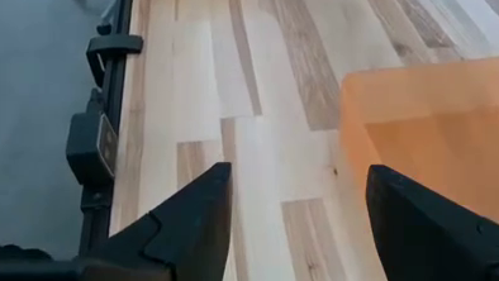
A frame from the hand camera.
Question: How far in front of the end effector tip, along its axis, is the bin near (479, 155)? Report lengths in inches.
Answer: Close to 10.5 inches.

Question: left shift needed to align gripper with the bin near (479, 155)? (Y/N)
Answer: N

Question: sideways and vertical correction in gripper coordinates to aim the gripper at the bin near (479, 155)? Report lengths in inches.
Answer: It's 8.0 inches right and 4.9 inches down.

